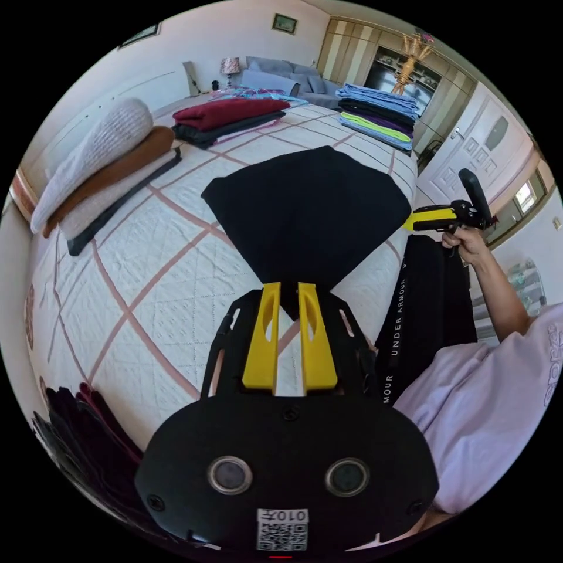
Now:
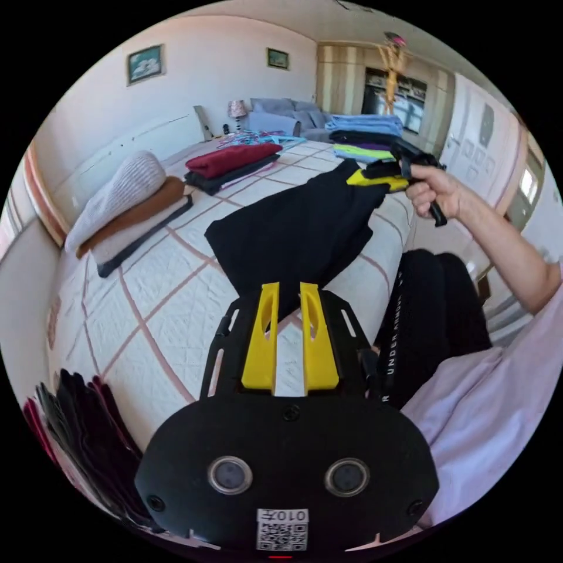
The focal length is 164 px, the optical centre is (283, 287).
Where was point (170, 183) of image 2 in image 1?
[157, 134]
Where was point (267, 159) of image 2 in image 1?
[270, 115]
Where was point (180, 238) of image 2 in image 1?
[169, 200]
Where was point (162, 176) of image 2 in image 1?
[148, 124]
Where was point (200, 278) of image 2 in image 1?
[200, 250]
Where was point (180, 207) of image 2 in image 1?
[166, 162]
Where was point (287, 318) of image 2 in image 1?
hidden
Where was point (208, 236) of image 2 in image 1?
[206, 197]
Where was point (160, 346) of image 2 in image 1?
[157, 342]
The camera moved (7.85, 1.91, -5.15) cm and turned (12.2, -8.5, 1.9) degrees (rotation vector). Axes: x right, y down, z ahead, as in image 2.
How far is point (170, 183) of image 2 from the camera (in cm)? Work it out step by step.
Same point in image 1: (157, 134)
Lens distortion: too large to triangulate
Depth by eye ≈ 40.1 cm
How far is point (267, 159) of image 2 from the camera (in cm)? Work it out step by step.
Same point in image 1: (270, 115)
Lens distortion: too large to triangulate
Depth by eye ≈ 59.4 cm
